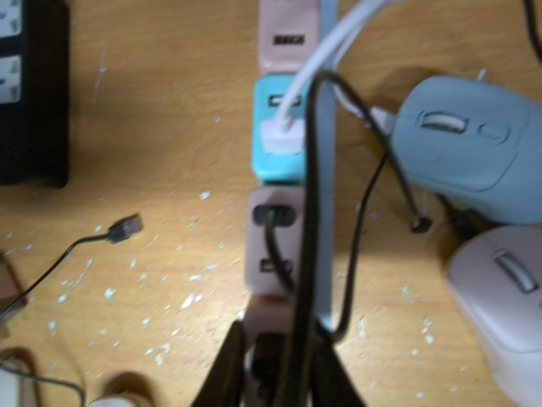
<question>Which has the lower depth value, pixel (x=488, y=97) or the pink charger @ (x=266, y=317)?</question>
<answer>The pink charger @ (x=266, y=317).</answer>
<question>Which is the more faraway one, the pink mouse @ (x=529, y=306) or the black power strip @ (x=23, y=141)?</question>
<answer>The black power strip.</answer>
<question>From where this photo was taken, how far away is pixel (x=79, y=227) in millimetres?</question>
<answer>199 mm.</answer>
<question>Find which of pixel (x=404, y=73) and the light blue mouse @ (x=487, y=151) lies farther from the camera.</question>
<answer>Pixel (x=404, y=73).</answer>
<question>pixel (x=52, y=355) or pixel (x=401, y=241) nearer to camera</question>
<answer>Pixel (x=401, y=241).</answer>
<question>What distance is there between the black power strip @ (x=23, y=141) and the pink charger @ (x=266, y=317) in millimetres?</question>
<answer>226 mm.</answer>
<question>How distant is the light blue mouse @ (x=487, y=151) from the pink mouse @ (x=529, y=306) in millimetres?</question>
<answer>78 mm.</answer>
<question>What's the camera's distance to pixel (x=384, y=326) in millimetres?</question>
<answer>160 mm.</answer>
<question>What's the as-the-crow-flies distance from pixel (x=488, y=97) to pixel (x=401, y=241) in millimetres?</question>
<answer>88 mm.</answer>
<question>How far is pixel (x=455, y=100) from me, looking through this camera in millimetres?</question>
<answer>125 mm.</answer>
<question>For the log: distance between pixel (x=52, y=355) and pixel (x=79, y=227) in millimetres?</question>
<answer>112 mm.</answer>
